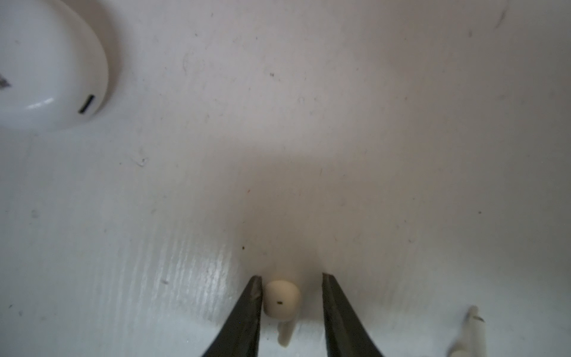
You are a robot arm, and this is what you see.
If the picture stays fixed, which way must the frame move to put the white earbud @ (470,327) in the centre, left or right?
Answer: right
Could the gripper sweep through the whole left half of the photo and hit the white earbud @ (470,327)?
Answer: no
